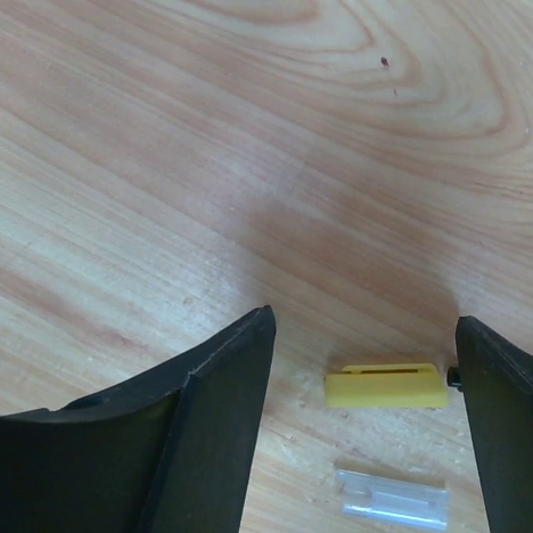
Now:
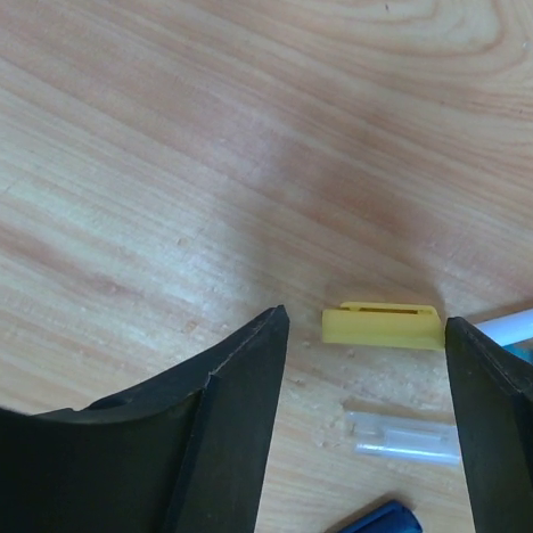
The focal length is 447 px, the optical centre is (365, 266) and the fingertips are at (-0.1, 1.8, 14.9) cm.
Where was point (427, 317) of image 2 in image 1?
[427, 374]
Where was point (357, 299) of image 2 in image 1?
[359, 363]
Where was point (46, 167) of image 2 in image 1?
[65, 226]
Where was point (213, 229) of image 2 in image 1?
[218, 290]
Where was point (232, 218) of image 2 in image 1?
[237, 281]
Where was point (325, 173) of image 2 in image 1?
[328, 243]
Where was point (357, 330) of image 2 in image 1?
[356, 392]
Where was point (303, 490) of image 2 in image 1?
out of view
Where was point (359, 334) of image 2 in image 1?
[358, 395]
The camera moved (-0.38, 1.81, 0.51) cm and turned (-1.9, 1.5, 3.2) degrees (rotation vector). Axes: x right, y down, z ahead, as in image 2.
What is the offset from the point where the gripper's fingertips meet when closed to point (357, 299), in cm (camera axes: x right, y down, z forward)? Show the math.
In image 1: (359, 363)
Lens distortion: small
With the camera's turn undone = (359, 363) rotated by (1.9, -1.5, -3.2) degrees = (352, 348)
Disparity in y = 348 - 299 = 49 px
Pixels from centre = 348 - 266 = 82 px
Depth = (focal length * move down - pixels from centre * move ahead) / disparity = (447 * 1.81 - 82 * 0.51) / 49 = (809.07 - 41.82) / 49 = 767.25 / 49 = 15.7 cm
Right of the camera = (x - centre x) * depth / focal length = (357 - 365) * 15.7 / 447 = -0.3 cm
Down from the camera = (y - centre y) * depth / focal length = (299 - 266) * 15.7 / 447 = 1.2 cm
Offset = (right, down, depth) - fingertips = (-0.3, 1.2, 15.7) - (-0.1, 1.8, 14.9) = (-0.2, -0.6, 0.8) cm
Between the fingers? maybe
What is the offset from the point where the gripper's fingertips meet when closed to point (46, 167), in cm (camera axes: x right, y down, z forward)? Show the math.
In image 1: (65, 226)
Lens distortion: small
With the camera's turn undone = (65, 226) rotated by (1.9, -1.5, -3.2) degrees = (45, 228)
Disparity in y = 228 - 167 = 61 px
Pixels from centre = 228 - 266 = -38 px
Depth = (focal length * move down - pixels from centre * move ahead) / disparity = (447 * 1.81 - (-38) * 0.51) / 61 = (809.07 - (-19.38)) / 61 = 828.45 / 61 = 13.6 cm
Right of the camera ~ -9.9 cm
Down from the camera ~ -3.0 cm
Offset = (right, down, depth) - fingertips = (-9.9, -3.0, 13.6) - (-0.1, 1.8, 14.9) = (-9.8, -4.8, -1.3) cm
Between the fingers? no
